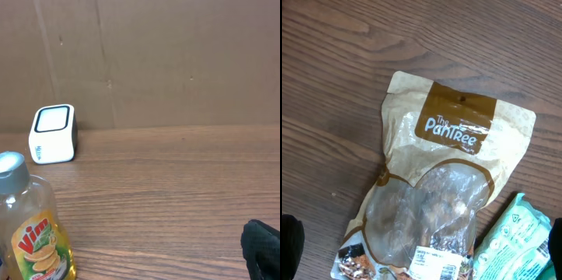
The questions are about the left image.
Input: In 3D, how far are the fingertips from the yellow bottle @ (31, 229)?
Output: Approximately 15.9 centimetres
